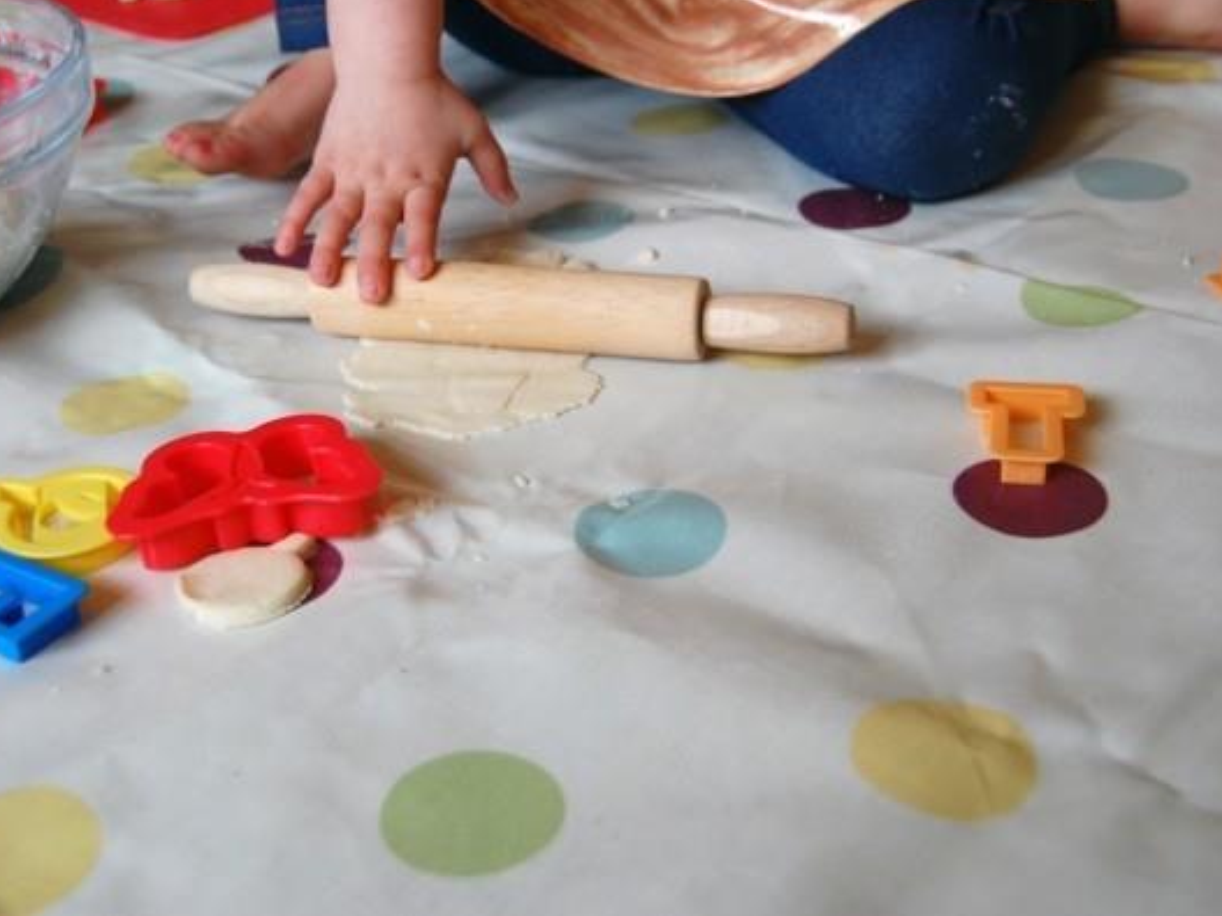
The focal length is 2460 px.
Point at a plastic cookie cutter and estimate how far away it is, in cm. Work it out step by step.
Position in the image: (246, 490)
Opposite edges: (110, 520), (376, 464)
Size in pixels = sqrt((376 - 110)^2 + (520 - 464)^2) = 272 px
Real size ≈ 8.3 cm
Depth = focal length * real size / size in pixels = 2460 * 8.3 / 272 = 75.1 cm
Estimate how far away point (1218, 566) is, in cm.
70.6
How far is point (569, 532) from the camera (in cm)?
74.3
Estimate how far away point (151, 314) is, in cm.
87.9
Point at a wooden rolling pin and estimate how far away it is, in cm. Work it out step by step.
Position in the image: (539, 311)
Opposite edges: (191, 288), (849, 330)
Size in pixels = sqrt((849 - 191)^2 + (330 - 288)^2) = 659 px
Real size ≈ 21.8 cm
Depth = focal length * real size / size in pixels = 2460 * 21.8 / 659 = 81.4 cm
